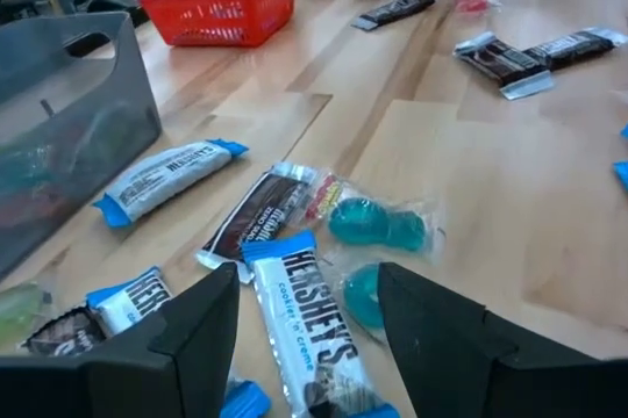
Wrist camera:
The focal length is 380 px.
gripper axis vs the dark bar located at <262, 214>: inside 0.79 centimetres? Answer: No
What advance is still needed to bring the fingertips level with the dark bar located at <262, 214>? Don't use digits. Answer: Eight centimetres
